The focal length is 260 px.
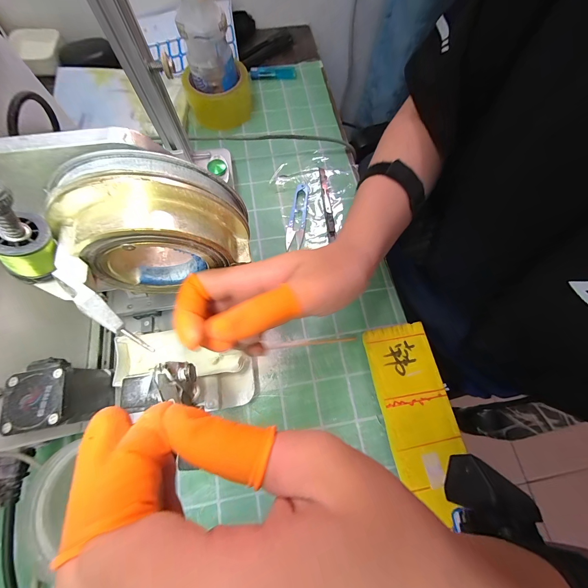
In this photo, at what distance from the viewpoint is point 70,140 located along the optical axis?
134 millimetres

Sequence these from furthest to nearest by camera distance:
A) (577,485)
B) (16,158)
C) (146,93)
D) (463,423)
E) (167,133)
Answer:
(577,485) → (463,423) → (167,133) → (146,93) → (16,158)

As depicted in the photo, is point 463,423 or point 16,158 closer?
point 16,158

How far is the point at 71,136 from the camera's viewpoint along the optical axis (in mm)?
135

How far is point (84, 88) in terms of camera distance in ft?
1.33

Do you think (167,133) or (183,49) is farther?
(183,49)

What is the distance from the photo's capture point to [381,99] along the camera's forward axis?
0.56 metres

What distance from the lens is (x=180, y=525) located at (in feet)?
0.26

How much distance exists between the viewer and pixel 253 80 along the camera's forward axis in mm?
457

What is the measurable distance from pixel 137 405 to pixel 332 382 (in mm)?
191

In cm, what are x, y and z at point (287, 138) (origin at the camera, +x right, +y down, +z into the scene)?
(-1.0, -23.3, 39.1)

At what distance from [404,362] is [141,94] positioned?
1.293ft

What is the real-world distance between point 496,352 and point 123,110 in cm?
61.0

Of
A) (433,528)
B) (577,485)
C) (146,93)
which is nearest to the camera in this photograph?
(433,528)

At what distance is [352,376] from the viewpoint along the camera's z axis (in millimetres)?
296

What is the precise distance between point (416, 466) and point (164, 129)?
0.45 metres

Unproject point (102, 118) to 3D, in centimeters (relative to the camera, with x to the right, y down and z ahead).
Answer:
(-30.2, -27.7, 41.0)

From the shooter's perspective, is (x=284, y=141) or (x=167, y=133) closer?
(x=167, y=133)

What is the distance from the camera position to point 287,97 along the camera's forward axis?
0.44m

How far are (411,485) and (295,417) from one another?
0.404 ft

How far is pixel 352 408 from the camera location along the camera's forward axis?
11.28 inches

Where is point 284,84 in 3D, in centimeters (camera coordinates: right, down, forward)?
(-1.6, -36.2, 44.8)

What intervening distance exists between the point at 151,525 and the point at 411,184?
30.1 cm
